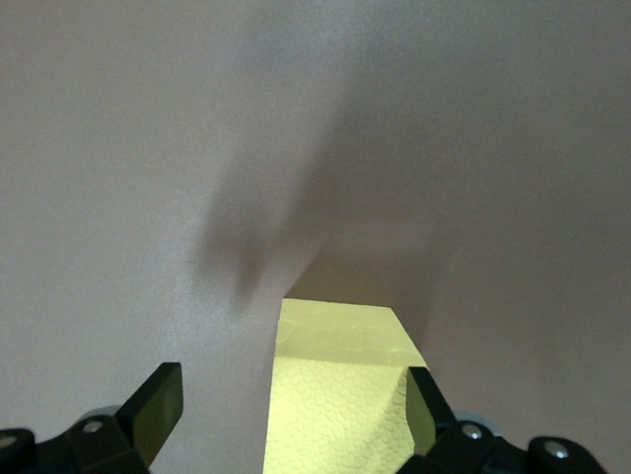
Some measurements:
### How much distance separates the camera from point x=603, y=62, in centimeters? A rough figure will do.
19 cm

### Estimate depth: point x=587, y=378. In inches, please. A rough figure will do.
9 in

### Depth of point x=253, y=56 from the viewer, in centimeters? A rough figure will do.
18 cm

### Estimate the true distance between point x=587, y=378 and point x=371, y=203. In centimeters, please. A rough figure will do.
17 cm

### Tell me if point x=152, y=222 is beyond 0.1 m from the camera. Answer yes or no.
yes

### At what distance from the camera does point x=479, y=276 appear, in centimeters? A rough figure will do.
21 cm

